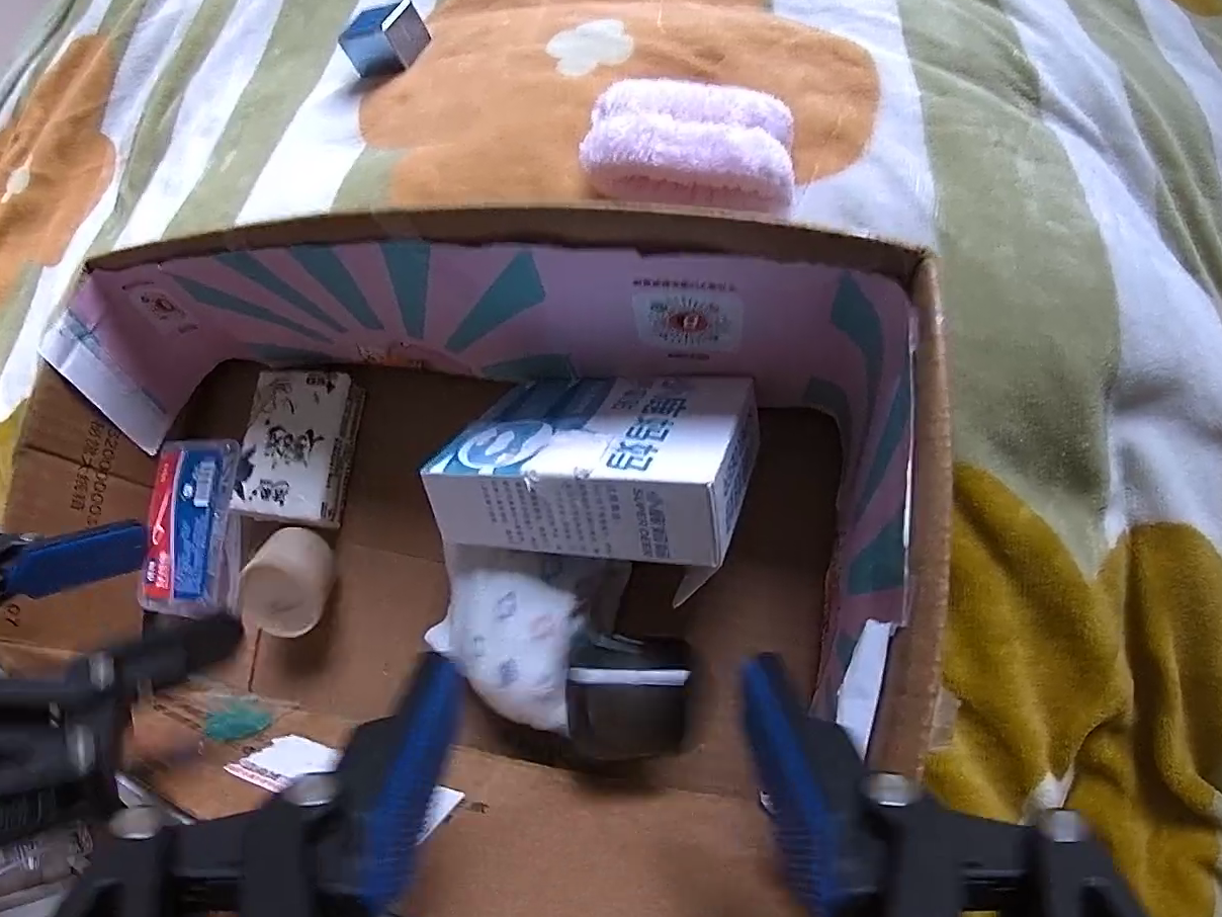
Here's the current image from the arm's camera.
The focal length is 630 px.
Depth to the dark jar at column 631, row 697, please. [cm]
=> Roughly 15.8 cm.
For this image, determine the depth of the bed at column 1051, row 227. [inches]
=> The depth is 6.6 in.
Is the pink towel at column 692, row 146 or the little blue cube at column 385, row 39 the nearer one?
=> The pink towel sits closer.
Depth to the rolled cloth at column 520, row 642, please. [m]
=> Looks like 0.171 m.
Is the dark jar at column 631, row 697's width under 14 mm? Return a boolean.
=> false
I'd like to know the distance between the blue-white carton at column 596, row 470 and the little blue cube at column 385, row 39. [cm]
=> Around 27.1 cm.
